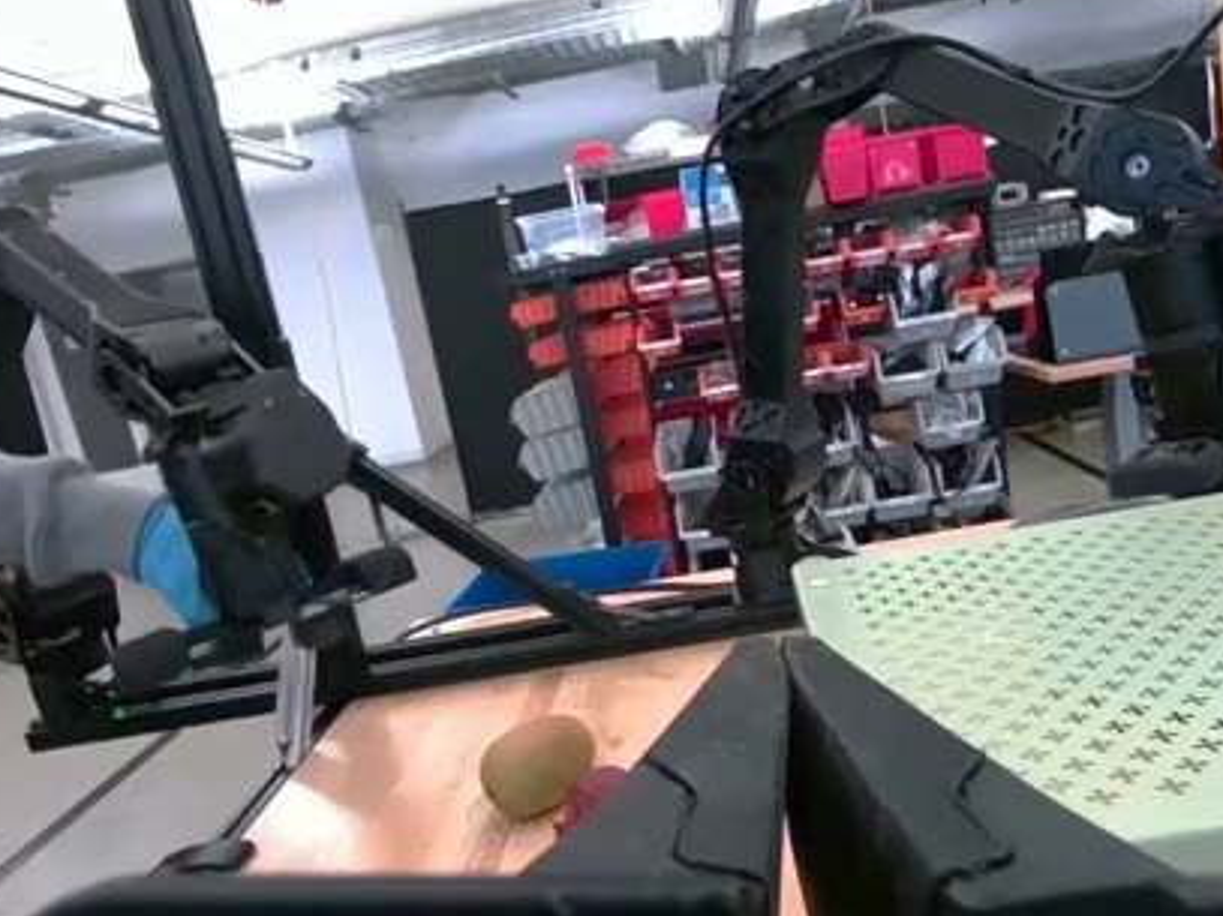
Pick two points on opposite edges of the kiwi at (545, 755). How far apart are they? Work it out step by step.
Physical span ≈ 6.7 cm
Edge pixels: (496, 805), (579, 722)
Span in the image = √((579 - 496)² + (805 - 722)²) = 117 px
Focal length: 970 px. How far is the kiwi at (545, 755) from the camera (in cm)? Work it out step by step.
Depth = focal length · physical span / span in the image = 970 · 6.7 / 117 = 55.5 cm
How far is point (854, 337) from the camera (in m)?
2.364
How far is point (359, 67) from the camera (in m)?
4.878
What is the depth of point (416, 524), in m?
0.764
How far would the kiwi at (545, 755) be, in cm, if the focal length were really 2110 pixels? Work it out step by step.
Depth = focal length · physical span / span in the image = 2110 · 6.7 / 117 = 120.8 cm
